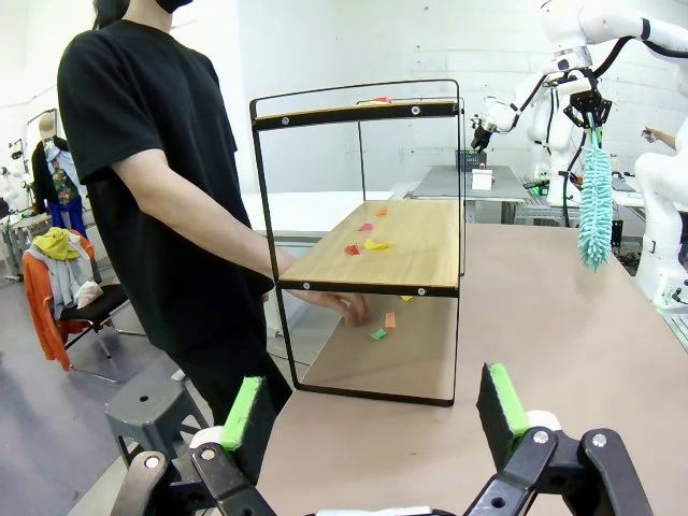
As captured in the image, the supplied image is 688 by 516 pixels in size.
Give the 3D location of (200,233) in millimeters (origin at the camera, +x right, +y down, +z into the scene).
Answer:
(-204, -42, 518)

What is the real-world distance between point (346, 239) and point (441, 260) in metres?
0.152

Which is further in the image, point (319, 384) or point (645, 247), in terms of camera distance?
point (645, 247)

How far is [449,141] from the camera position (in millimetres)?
3300

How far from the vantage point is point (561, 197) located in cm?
188.3

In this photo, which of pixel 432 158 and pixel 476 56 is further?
pixel 432 158

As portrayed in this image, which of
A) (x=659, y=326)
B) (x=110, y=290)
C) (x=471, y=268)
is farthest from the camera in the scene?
(x=110, y=290)

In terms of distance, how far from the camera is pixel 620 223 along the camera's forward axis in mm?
1696

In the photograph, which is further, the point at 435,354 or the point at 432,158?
the point at 432,158

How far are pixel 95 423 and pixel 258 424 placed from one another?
1.894 metres

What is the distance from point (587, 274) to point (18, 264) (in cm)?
506.2

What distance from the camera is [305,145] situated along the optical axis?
2549 millimetres

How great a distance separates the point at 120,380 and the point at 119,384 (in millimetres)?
54

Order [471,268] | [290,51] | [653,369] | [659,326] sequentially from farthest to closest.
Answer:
[290,51]
[471,268]
[659,326]
[653,369]

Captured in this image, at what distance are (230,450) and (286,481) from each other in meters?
0.302

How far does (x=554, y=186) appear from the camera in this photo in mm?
1895

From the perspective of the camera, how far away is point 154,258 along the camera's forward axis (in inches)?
22.67

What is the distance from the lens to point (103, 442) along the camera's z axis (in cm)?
134.7

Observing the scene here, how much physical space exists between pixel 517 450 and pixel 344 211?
4.345 feet

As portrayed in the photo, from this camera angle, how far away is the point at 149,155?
1.564 ft

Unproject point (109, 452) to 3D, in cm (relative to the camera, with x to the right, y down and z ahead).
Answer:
(-100.7, 79.8, 129.9)

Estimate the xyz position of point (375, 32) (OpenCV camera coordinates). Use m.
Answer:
(0.267, -2.090, 3.085)

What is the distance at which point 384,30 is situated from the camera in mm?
3060
